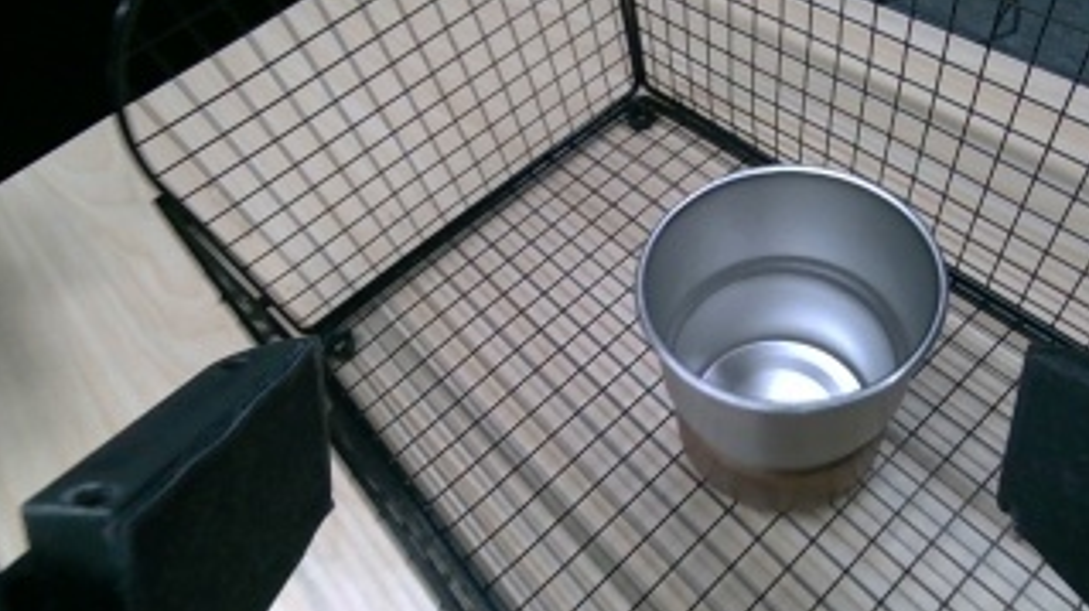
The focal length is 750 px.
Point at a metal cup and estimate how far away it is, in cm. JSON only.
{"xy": [793, 274], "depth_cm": 24.3}
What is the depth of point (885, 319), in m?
0.228
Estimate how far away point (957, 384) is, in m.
0.259
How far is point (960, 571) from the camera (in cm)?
22.7
